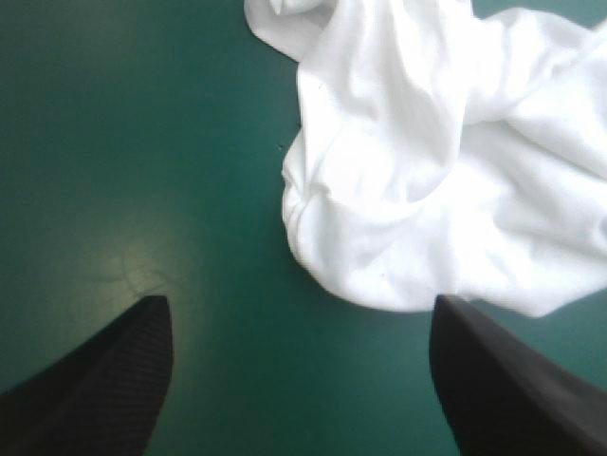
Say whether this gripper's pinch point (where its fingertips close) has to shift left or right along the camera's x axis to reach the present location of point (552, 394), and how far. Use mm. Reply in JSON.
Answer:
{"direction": "right", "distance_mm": 38}

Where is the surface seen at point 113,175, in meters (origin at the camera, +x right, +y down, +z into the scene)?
(-0.092, -0.015, 0.234)

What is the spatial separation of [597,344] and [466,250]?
0.078 metres

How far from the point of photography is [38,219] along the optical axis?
0.236 metres

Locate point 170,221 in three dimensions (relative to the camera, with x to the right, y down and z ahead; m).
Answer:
(-0.064, 0.008, 0.231)

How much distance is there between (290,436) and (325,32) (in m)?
0.188

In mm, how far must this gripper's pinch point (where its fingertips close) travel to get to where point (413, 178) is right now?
102

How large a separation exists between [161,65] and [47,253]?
4.29 inches

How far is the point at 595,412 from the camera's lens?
6.9cm

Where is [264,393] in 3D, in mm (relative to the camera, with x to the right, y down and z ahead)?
(-17, 91, 226)

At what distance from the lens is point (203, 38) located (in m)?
0.233

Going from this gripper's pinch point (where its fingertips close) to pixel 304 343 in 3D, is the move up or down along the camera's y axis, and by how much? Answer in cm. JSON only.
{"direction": "down", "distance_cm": 3.5}

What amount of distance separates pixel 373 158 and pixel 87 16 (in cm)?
15.9

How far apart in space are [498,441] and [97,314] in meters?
0.200

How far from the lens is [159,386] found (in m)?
0.110

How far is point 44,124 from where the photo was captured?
0.237 m

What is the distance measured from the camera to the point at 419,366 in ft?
0.729

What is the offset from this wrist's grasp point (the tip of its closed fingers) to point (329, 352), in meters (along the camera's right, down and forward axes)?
(0.013, 0.039, 0.105)

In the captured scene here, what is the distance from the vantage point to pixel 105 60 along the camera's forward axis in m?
0.236

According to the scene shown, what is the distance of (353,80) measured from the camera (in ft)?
0.677

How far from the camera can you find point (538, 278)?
0.212 meters

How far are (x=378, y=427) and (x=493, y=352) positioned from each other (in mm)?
155
